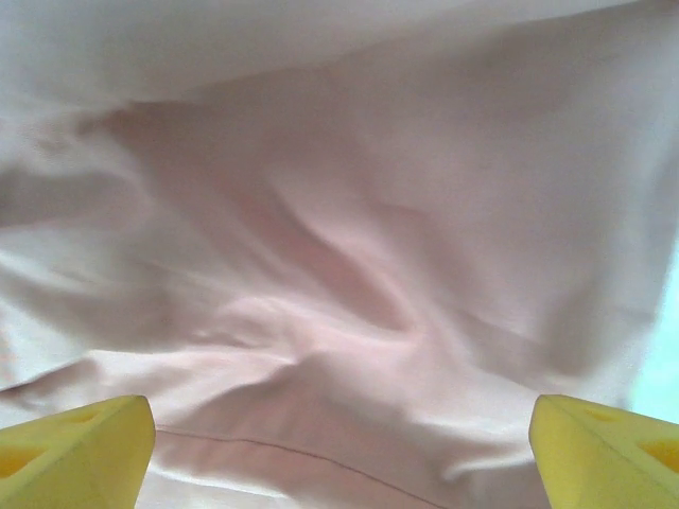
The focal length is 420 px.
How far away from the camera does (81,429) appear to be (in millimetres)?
73

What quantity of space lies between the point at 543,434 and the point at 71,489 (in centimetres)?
9.0

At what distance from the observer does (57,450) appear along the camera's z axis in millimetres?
67

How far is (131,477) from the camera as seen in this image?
0.09m

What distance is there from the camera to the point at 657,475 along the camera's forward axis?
60 mm

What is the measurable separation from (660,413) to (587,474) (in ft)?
0.33

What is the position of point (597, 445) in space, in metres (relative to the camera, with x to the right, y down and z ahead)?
(0.045, 0.032, 0.072)

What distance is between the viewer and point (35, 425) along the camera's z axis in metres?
0.07

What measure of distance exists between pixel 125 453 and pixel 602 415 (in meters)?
0.09

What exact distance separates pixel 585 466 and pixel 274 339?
10.4 centimetres

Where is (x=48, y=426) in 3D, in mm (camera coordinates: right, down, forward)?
(-53, 30, 75)

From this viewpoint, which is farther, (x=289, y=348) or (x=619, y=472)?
(x=289, y=348)

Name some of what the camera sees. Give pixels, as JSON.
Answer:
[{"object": "pink shorts", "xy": [350, 244]}]

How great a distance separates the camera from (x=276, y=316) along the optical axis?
15.1 cm

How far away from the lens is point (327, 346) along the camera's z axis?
6.00 inches

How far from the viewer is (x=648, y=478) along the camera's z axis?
0.200 ft
